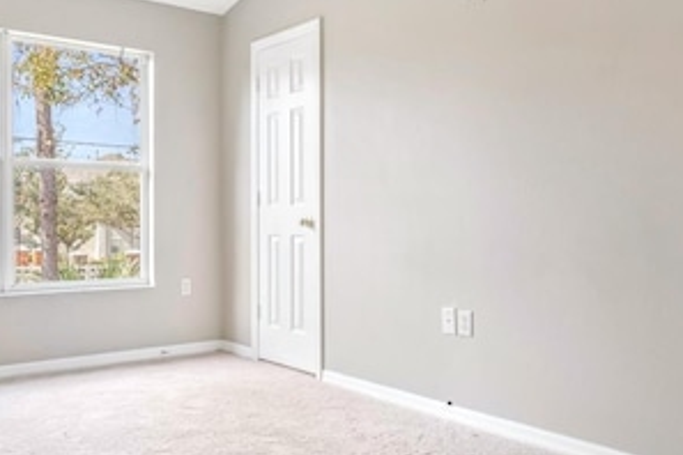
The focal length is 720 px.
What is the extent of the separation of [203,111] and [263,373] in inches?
72.9

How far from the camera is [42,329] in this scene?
420cm

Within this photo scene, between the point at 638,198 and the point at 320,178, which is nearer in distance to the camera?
the point at 638,198

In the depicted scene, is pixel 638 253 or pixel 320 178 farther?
pixel 320 178

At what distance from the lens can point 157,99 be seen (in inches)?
185

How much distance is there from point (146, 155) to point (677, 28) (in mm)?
3226

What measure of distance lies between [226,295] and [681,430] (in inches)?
123

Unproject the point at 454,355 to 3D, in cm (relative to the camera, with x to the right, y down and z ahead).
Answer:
(51, 59, 340)

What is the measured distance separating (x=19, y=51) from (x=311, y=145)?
184 centimetres

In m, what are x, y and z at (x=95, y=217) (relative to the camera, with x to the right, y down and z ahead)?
(-1.58, -0.07, 4.50)

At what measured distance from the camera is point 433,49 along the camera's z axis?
3495 mm

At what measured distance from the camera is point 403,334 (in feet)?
12.0

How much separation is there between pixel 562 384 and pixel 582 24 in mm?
1434

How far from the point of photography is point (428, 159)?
11.5 feet

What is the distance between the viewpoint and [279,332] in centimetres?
451

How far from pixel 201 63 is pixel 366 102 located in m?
1.60

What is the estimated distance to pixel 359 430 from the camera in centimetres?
322

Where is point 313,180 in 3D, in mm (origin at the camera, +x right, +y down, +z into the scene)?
(-172, -275, 4191)

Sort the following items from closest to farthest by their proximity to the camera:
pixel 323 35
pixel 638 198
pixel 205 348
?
pixel 638 198
pixel 323 35
pixel 205 348

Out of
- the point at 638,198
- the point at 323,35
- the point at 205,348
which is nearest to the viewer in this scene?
the point at 638,198

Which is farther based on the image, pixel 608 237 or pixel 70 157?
pixel 70 157

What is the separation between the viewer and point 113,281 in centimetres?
454

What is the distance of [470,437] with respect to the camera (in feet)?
10.3
